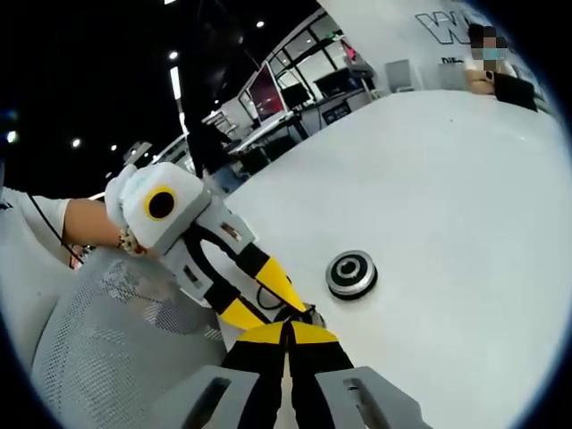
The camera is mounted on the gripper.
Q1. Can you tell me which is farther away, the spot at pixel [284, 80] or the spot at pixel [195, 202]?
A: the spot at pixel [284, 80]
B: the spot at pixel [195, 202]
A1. A

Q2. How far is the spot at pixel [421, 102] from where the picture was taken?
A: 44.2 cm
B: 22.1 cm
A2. A

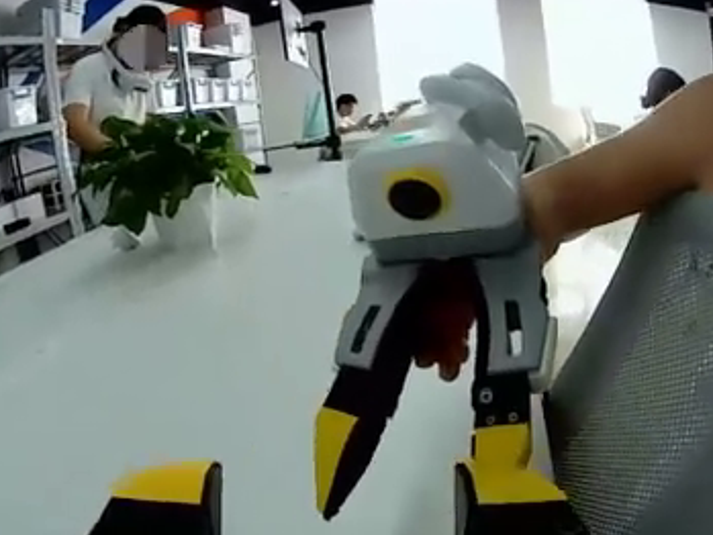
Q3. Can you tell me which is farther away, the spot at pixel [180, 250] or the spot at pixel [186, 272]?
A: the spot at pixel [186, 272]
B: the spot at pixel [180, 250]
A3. B

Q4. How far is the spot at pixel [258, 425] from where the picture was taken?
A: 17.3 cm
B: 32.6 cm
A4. B

